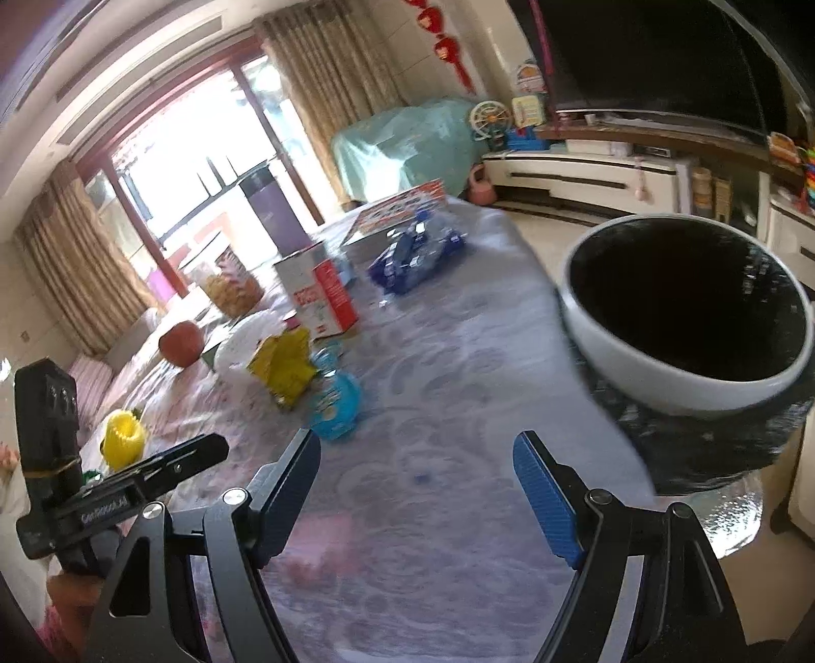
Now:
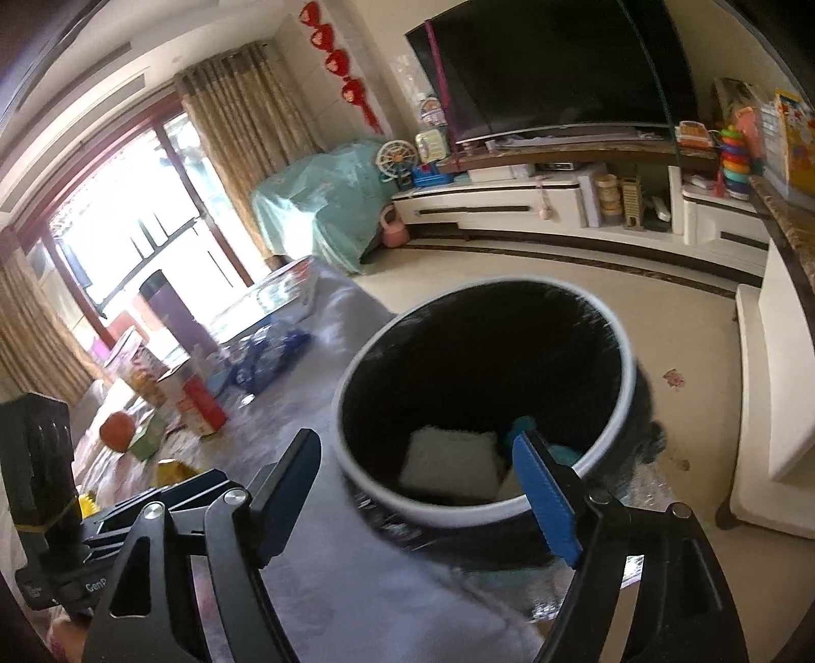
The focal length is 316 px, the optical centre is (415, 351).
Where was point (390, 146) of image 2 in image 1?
[485, 105]
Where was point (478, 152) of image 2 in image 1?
[576, 124]
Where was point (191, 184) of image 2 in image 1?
[269, 124]
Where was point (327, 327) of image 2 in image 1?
[489, 236]
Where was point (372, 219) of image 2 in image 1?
[462, 174]
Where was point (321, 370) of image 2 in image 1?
[500, 269]
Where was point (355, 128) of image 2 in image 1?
[446, 86]
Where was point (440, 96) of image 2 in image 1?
[542, 63]
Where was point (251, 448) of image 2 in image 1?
[412, 346]
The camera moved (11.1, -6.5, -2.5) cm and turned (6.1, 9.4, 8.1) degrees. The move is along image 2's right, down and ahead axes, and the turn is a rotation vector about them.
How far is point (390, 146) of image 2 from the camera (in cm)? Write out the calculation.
In image 1: (485, 105)
Lens distortion: too large to triangulate
Estimated depth ≈ 151.1 cm
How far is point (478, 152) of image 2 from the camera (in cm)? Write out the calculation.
In image 1: (576, 124)
Lens distortion: too large to triangulate
Estimated depth ≈ 120.7 cm
